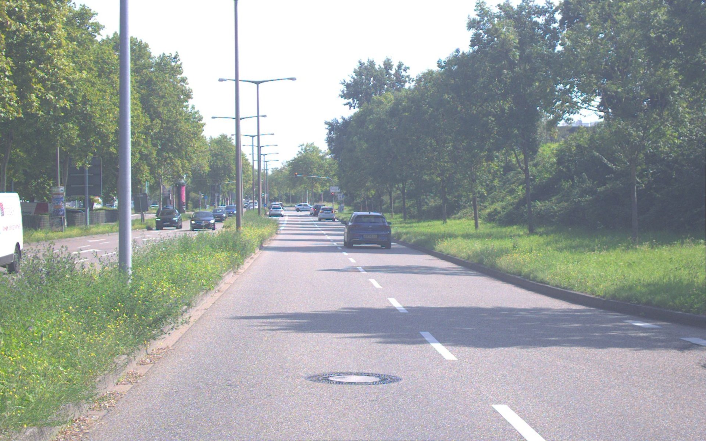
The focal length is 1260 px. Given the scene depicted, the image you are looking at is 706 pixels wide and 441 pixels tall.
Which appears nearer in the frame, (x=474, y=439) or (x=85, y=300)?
(x=474, y=439)

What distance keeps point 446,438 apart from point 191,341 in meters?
6.38

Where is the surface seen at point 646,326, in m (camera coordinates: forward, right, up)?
(17.39, 4.09, -1.51)

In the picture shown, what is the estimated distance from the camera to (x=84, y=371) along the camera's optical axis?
9949 millimetres

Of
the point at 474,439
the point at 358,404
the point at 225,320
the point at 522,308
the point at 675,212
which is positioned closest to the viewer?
the point at 474,439

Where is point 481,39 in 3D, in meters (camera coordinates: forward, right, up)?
(49.25, 5.11, 6.84)

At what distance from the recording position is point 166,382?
1099 centimetres

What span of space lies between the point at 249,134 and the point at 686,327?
3511 centimetres

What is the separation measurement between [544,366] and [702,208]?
26724 millimetres

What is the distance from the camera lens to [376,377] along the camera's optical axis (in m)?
11.5

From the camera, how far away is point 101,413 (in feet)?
29.9

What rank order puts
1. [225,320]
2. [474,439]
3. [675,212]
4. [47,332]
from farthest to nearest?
1. [675,212]
2. [225,320]
3. [47,332]
4. [474,439]

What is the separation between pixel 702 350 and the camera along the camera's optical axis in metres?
14.5

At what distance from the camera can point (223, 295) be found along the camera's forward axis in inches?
846

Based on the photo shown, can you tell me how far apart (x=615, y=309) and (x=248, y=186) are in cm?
3206

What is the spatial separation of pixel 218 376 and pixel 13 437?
4309 millimetres

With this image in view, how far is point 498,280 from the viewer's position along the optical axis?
93.1 ft

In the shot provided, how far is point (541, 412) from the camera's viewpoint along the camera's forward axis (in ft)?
31.6

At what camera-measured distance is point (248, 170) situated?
167ft

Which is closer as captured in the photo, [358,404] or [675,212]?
[358,404]

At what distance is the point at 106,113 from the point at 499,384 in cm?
5295

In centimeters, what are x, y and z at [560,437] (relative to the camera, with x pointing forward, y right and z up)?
(848, 141, -148)

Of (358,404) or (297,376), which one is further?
(297,376)
